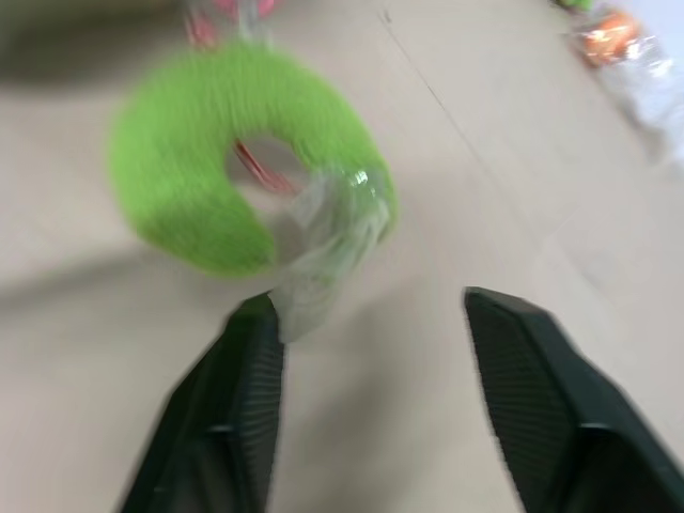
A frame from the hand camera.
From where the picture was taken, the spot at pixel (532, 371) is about 3 inches away.
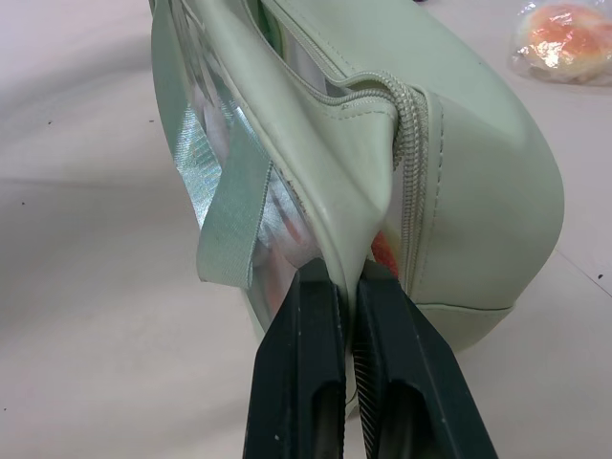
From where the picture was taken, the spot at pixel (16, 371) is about 8 inches away.
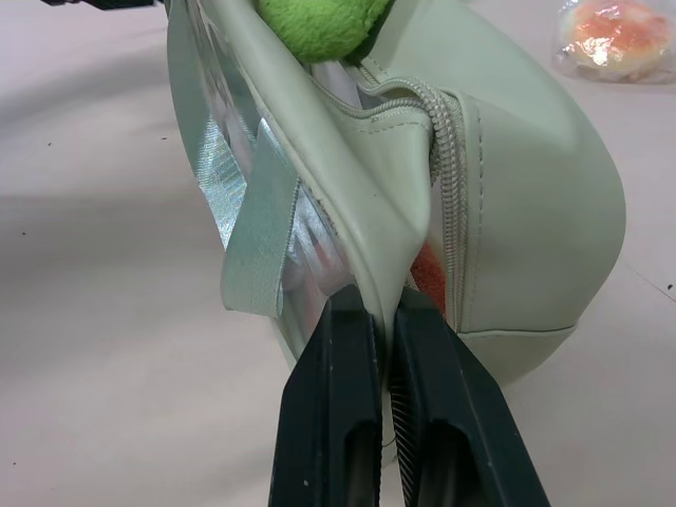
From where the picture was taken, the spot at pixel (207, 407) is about 8 inches away.
